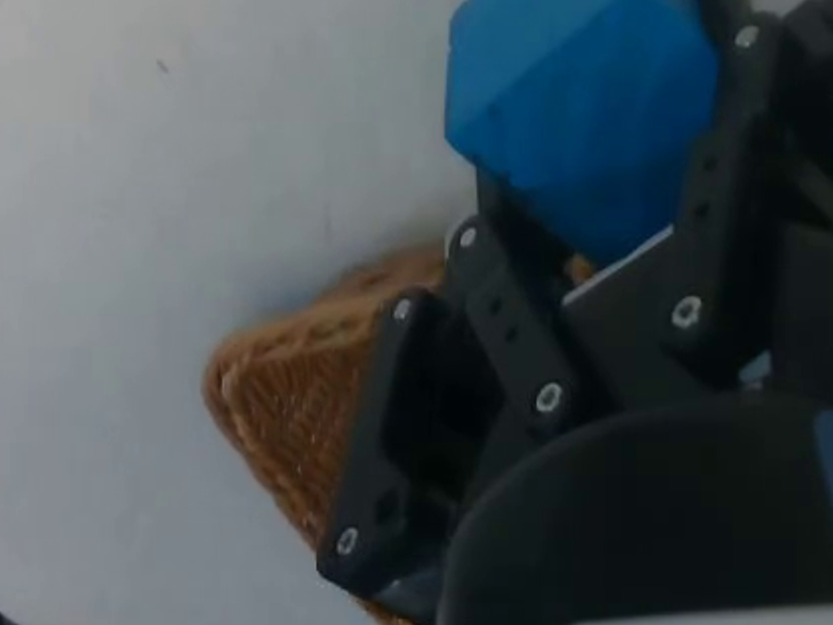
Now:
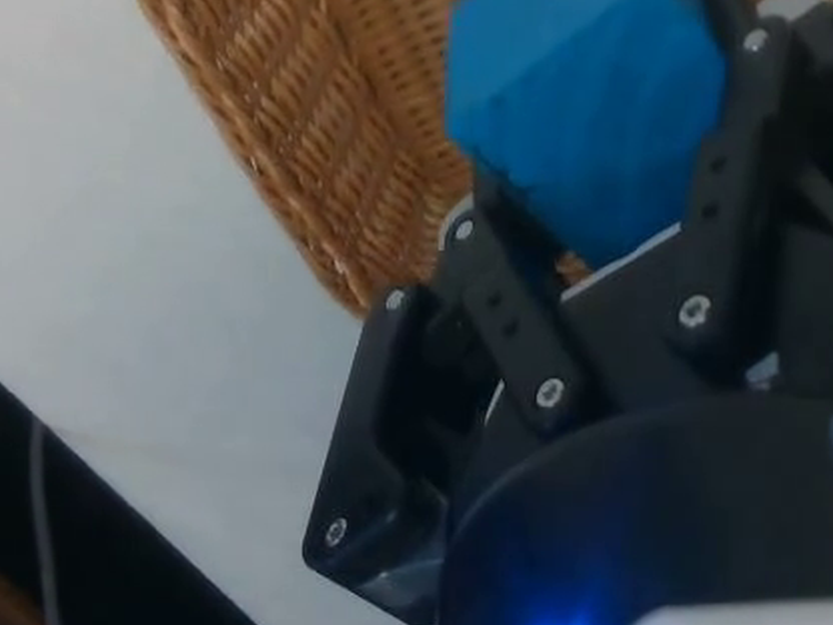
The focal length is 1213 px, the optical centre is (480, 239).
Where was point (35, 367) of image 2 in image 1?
out of view
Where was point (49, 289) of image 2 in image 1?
[94, 576]
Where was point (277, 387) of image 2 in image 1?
out of view
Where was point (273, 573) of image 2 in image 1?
out of view
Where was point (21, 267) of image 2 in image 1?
[68, 560]
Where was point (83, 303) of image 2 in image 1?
[125, 585]
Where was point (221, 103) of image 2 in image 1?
[280, 485]
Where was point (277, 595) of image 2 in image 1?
out of view
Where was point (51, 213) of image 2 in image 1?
[99, 519]
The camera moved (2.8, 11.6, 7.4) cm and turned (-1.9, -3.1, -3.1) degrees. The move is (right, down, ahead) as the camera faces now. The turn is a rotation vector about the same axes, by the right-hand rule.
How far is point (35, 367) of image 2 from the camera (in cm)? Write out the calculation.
Same point in image 1: out of view, so can't triangulate
Depth by eye: about 60.0 cm
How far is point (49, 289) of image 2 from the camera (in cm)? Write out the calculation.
Same point in image 1: (94, 576)
Lens distortion: small
Without the rotation = (94, 576) rotated by (1.9, 3.1, 3.1) degrees = (152, 509)
Shift in y = 509 - 289 = 220 px
Pixels from centre = 509 - 239 = 270 px
Depth = (focal length * move down - pixels from centre * move ahead) / shift = (1213 * 11.6 - 270 * 7.4) / 220 = (14070.8 - 1998) / 220 = 12072.8 / 220 = 54.9 cm
